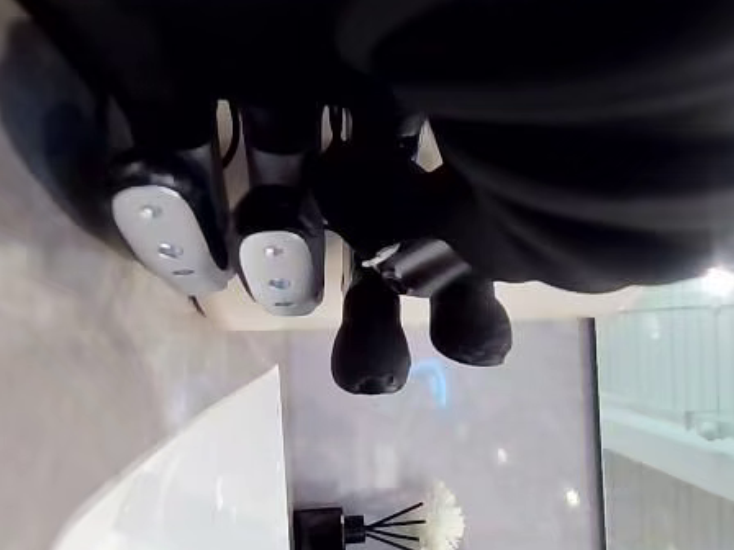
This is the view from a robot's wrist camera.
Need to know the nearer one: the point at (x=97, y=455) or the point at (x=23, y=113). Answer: point at (x=23, y=113)
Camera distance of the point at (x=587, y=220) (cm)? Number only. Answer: 6.3
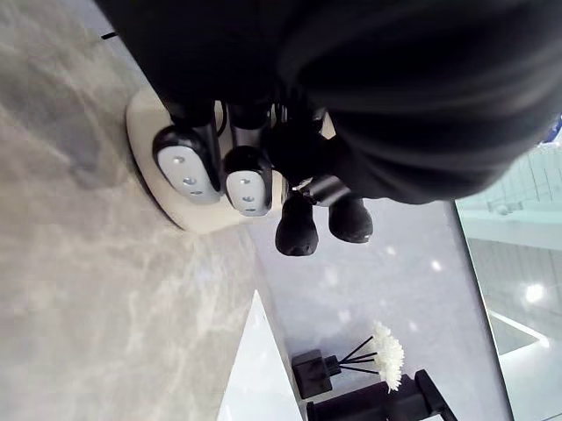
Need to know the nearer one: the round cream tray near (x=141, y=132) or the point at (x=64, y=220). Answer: point at (x=64, y=220)
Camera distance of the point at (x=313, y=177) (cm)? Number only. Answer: 9.9
